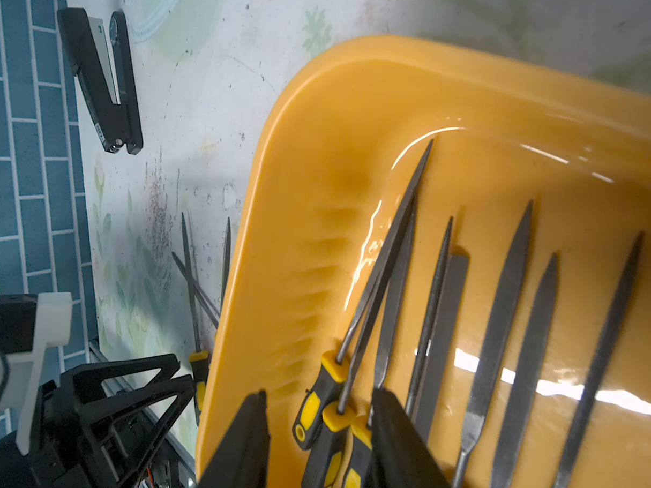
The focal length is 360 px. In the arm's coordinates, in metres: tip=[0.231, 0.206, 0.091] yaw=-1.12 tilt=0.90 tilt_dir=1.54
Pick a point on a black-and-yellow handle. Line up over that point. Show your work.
Black-and-yellow handle: at (324, 393)
Going straight down, the gripper lands at: (453, 321)
Error right in the picture ≈ -0.061 m
Error up in the picture ≈ -0.052 m
Picture right, in the arm's axes = (cos(yaw), sin(yaw)) = (cos(-1.12), sin(-1.12)) = (0.436, -0.900)
Picture up, in the arm's axes = (-sin(yaw), cos(yaw)) = (0.900, 0.436)
Move = error right · picture right + error up · picture up = -0.061 · (0.436, -0.900) + (-0.052) · (0.900, 0.436) = (-0.073, 0.032) m
Goal = tip + move = (0.231, 0.206) + (-0.073, 0.032) = (0.158, 0.238) m
Length of the move = √((-0.073)² + 0.032²) = 0.080 m
Lined up to begin with (within 0.02 m)? 0.080 ≥ 0.02, so no
